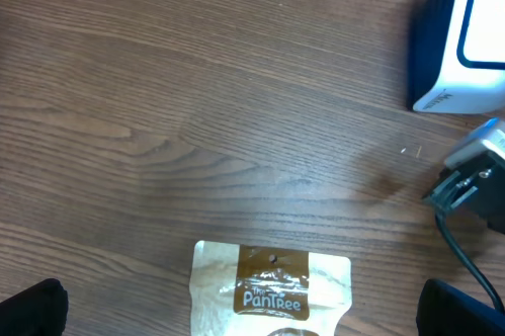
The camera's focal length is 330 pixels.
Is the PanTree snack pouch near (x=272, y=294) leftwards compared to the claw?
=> no
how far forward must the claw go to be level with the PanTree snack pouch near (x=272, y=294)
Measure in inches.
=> 6.4
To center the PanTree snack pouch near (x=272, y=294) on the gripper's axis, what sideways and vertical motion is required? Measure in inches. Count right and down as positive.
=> (1.3, 6.2)
